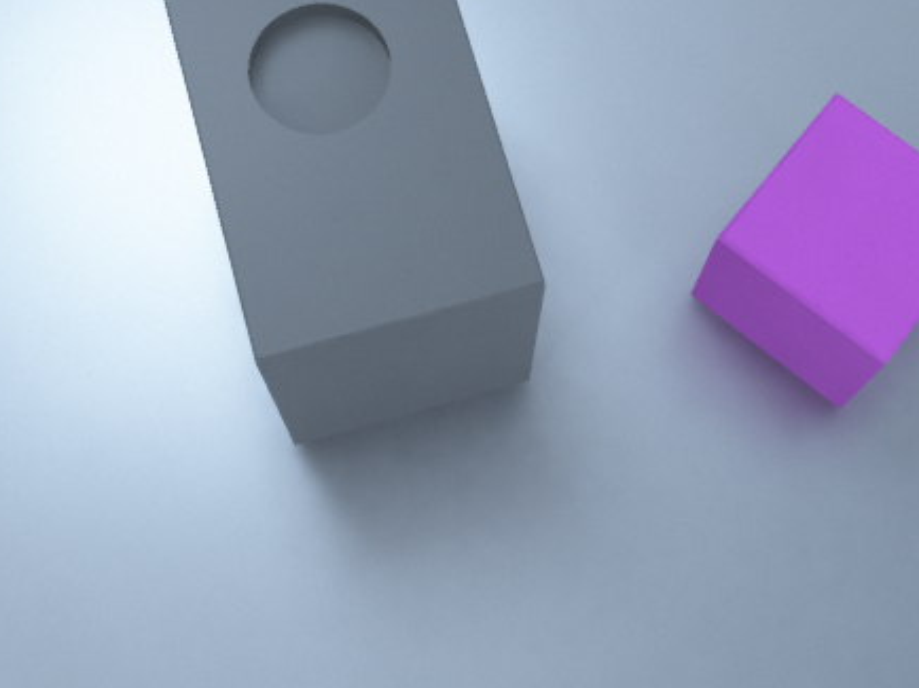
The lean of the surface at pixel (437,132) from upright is 90°.
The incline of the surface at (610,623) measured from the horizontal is 0°.
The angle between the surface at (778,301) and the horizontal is 90°.
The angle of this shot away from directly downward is 15°.
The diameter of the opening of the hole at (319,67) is 1 inch.
